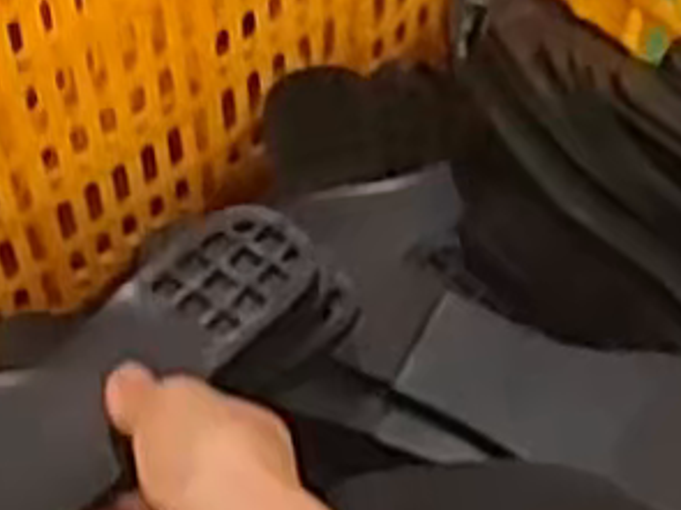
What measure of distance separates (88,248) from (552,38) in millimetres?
232

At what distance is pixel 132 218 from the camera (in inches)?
30.86

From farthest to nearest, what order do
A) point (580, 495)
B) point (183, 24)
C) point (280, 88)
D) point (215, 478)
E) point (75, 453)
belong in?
point (280, 88) > point (183, 24) > point (580, 495) > point (75, 453) > point (215, 478)

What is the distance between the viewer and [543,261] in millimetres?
722

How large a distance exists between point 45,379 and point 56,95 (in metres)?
0.160

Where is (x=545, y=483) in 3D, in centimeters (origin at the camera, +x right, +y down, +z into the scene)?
(7.8, 8.7, 63.9)

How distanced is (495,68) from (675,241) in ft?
0.354

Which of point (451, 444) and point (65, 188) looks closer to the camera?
point (451, 444)

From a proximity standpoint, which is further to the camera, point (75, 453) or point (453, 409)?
point (453, 409)

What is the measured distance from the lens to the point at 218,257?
0.625 meters

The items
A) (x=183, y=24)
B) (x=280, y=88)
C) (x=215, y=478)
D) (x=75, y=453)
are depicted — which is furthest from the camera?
(x=280, y=88)

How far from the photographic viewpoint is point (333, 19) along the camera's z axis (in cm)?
79.8

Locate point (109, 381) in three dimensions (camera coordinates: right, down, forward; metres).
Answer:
(-0.080, 0.044, 0.576)

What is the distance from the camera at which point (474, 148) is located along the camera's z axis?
2.533 ft

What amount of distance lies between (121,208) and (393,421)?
19.3 centimetres

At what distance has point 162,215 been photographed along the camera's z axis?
31.34 inches

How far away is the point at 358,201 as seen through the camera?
2.483 feet

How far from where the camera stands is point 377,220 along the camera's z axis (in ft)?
2.456

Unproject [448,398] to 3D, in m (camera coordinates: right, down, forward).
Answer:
(0.043, 0.057, 0.664)

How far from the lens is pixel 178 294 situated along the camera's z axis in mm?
615

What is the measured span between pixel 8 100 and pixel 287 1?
0.155 m

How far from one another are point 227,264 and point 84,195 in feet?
0.471
